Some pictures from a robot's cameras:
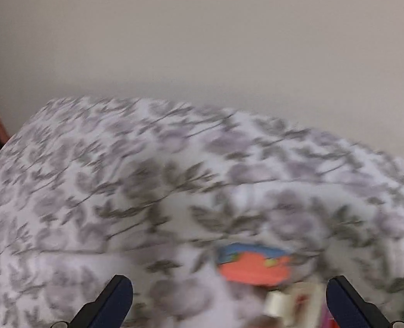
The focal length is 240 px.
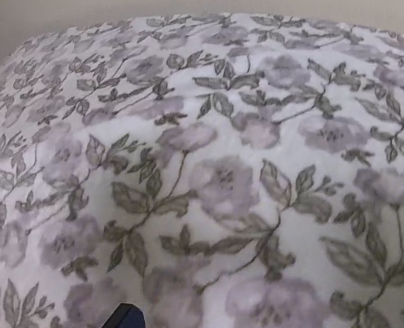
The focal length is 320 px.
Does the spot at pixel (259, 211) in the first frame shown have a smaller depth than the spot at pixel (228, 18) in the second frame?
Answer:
Yes.
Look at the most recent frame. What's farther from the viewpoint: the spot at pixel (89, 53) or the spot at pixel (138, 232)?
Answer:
The spot at pixel (89, 53).
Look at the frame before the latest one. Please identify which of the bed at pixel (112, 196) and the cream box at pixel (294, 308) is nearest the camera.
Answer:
The cream box.
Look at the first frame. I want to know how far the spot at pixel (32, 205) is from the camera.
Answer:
Around 13.2 inches.
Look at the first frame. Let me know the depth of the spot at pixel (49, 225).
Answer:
Around 11.8 inches.
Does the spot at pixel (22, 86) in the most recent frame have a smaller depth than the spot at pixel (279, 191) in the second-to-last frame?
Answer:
No.
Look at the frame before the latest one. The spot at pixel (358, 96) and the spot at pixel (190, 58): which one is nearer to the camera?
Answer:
The spot at pixel (358, 96).
